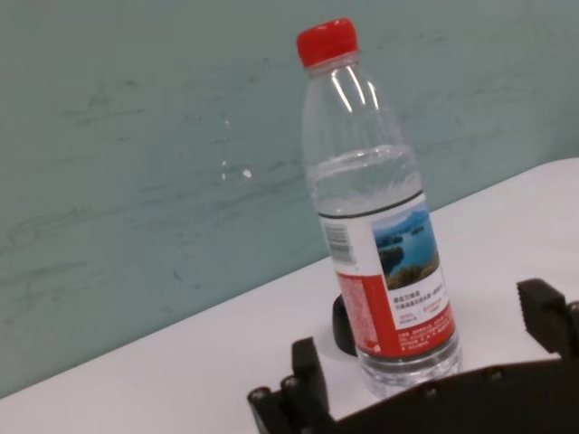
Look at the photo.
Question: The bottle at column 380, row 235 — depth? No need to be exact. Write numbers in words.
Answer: two hundred ninety-three millimetres

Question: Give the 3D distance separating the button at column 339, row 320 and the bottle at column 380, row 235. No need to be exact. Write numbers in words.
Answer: one hundred thirty-four millimetres

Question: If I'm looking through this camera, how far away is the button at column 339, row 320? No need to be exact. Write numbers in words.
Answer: four hundred nine millimetres

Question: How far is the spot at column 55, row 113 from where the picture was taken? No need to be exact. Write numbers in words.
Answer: four hundred ninety-three millimetres

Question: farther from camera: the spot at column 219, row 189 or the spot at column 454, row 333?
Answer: the spot at column 219, row 189

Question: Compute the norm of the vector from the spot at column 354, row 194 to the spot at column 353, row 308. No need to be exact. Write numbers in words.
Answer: seventy-three millimetres

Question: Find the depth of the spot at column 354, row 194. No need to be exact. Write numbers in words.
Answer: two hundred ninety-three millimetres

